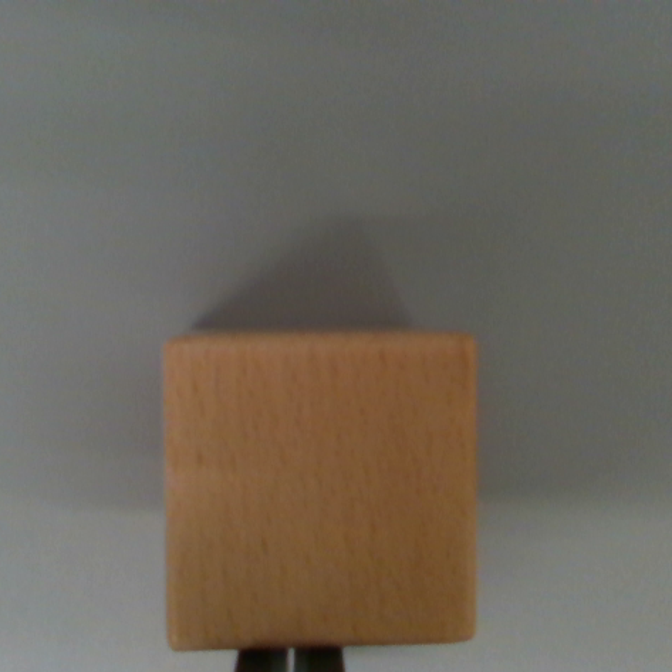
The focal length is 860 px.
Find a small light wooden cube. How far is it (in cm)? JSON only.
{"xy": [321, 448], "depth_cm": 11.8}
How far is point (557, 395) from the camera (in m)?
0.162
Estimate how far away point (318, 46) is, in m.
0.154
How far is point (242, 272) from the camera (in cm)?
15.6
